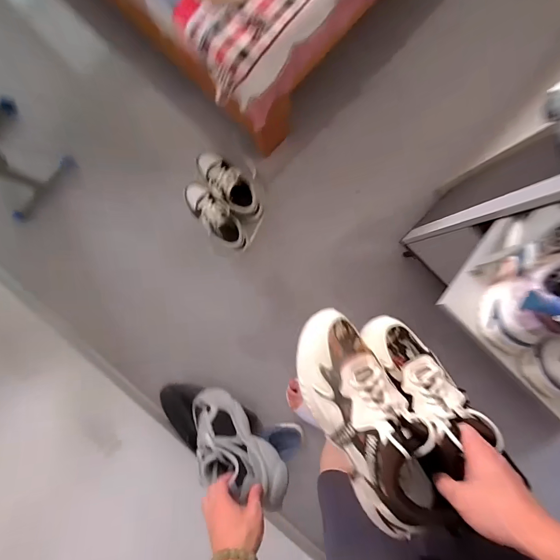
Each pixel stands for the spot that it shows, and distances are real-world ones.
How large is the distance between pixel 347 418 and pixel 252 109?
775 mm

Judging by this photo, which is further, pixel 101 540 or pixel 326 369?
pixel 101 540

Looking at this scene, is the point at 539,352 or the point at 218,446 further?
the point at 218,446

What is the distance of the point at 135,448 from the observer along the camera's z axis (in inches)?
39.33

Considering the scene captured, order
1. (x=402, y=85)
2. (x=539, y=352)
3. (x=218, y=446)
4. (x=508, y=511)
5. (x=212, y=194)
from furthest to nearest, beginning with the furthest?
(x=402, y=85)
(x=212, y=194)
(x=218, y=446)
(x=539, y=352)
(x=508, y=511)

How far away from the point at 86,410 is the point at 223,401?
415 mm

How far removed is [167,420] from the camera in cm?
118.2

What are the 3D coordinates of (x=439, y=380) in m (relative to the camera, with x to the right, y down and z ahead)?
(0.217, 0.137, 0.476)

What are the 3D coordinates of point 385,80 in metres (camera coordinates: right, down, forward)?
(0.572, -1.077, 1.882)

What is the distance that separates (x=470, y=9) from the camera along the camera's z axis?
1731mm

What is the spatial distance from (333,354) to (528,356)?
35.4 centimetres

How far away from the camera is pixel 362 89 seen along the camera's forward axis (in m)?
1.90

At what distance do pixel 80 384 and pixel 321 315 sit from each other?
75.7cm

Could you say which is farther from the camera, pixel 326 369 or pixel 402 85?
pixel 402 85

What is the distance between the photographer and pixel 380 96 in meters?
1.91

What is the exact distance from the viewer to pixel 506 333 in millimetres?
536

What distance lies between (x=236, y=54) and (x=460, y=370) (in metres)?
1.35

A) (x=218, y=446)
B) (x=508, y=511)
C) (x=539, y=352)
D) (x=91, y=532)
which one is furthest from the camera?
(x=91, y=532)

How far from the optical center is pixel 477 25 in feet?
5.71

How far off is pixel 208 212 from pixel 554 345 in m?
0.94

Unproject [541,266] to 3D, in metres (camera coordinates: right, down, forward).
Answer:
(0.387, -0.020, 0.515)

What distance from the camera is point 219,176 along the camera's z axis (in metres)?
1.14

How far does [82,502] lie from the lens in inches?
31.25
